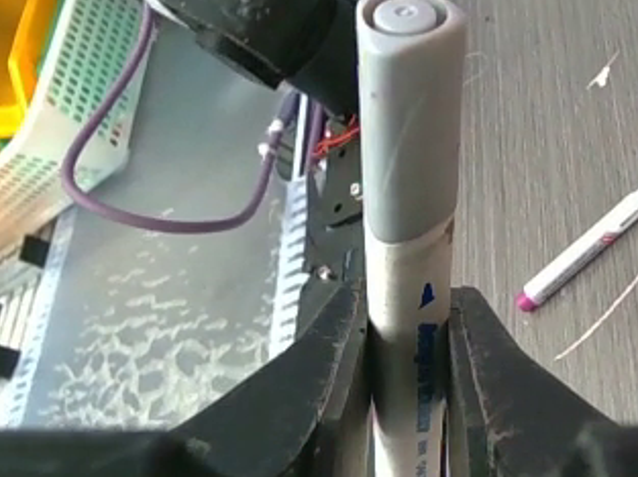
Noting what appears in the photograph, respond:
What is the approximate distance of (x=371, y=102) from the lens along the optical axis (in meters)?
0.088

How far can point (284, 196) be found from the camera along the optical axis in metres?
0.556

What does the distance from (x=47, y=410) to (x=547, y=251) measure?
1.595 ft

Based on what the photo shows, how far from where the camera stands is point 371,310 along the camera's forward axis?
0.118 meters

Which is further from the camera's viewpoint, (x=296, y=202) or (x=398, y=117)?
(x=296, y=202)

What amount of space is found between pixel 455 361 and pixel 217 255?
496mm

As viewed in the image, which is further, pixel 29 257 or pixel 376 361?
pixel 29 257

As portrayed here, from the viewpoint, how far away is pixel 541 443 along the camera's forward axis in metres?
0.075

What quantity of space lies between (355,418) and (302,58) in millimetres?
383

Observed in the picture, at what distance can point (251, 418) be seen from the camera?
0.086 meters

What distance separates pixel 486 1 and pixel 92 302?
427 mm

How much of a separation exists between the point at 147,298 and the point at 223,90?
0.185 m

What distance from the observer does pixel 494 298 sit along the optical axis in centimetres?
38.5

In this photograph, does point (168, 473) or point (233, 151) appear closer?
point (168, 473)

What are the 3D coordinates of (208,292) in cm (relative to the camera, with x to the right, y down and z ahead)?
(-7.6, 3.8, 58.0)

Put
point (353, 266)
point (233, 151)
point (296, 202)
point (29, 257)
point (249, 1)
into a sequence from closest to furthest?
1. point (249, 1)
2. point (353, 266)
3. point (296, 202)
4. point (233, 151)
5. point (29, 257)

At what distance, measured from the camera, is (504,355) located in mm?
103

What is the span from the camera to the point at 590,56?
395 millimetres

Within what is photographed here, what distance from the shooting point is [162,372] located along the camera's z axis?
0.585 m

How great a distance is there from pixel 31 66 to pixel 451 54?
0.726 meters

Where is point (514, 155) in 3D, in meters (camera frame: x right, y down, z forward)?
(0.102, -0.043, 0.409)

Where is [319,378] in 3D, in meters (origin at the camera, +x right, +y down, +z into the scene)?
(0.000, 0.017, 0.098)

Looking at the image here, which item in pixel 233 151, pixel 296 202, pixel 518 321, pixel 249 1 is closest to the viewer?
pixel 518 321
